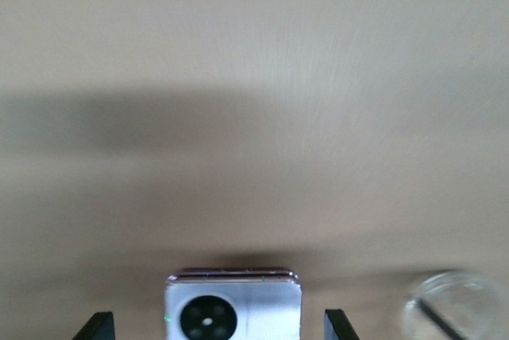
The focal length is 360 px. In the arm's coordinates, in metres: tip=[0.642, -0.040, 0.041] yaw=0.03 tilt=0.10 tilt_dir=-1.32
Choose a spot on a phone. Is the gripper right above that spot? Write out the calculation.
Phone: pixel (234, 318)
Where the gripper would land: (222, 275)
Error right in the image ~ 0.006 m
Error up in the image ~ -0.026 m
Image right, in the arm's axes = (cos(yaw), sin(yaw)) = (cos(0.03), sin(0.03)) = (1.000, 0.030)
Image up, in the arm's axes = (-sin(yaw), cos(yaw)) = (-0.030, 1.000)
Move = error right * image right + error up * image up = 0.006 * (1.000, 0.030) + (-0.026) * (-0.030, 1.000) = (0.007, -0.026) m
New position = tip + move = (0.642, -0.040) + (0.007, -0.026) = (0.649, -0.066) m
Length of the move = sqrt(0.007**2 + (-0.026)**2) = 0.027 m
Lined up (within 0.02 m)? 0.027 >= 0.02, so no
